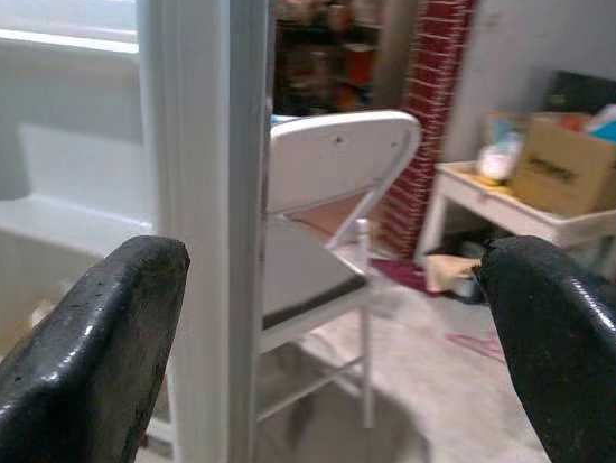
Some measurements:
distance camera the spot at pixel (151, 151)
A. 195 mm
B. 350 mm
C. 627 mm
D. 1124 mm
B
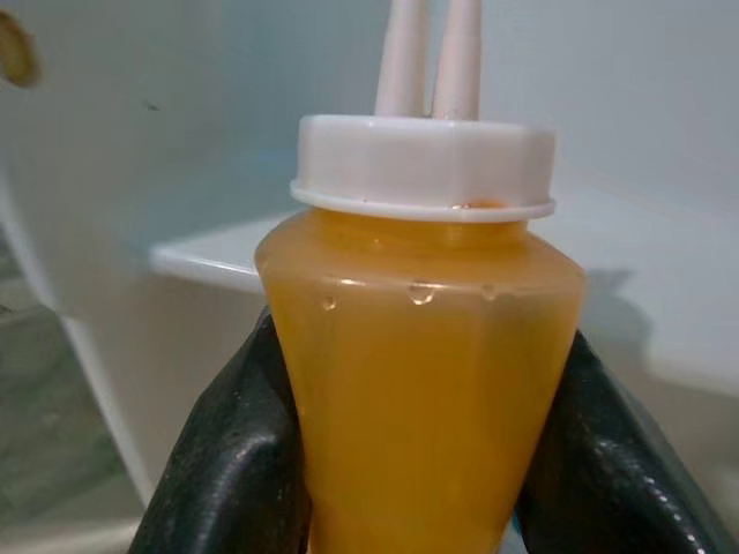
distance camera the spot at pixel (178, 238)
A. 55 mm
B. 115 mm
B
